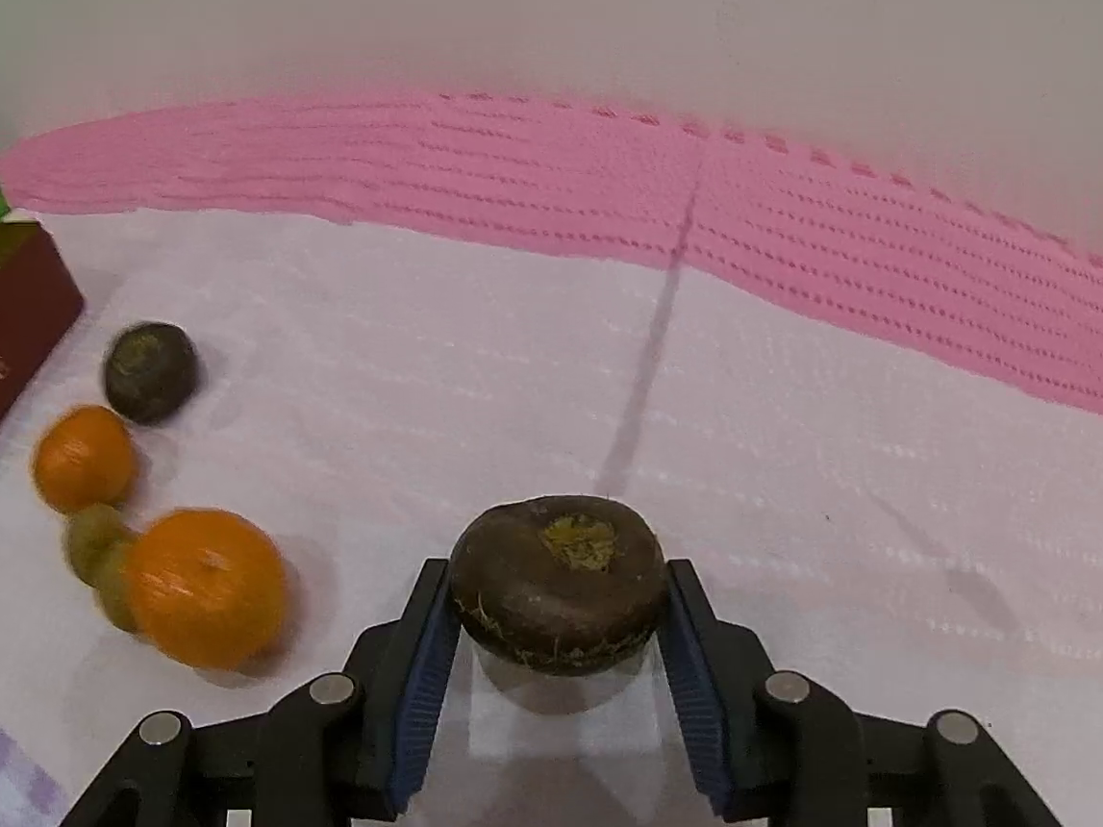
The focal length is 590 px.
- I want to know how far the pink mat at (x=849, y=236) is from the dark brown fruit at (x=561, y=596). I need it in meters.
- Approximately 0.238 m.
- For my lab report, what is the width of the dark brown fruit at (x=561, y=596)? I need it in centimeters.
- Around 4.1 cm, I'd say.
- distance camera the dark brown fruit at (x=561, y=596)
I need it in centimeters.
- Roughly 9.9 cm.
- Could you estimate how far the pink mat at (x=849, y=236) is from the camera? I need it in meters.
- Roughly 0.249 m from the viewpoint.
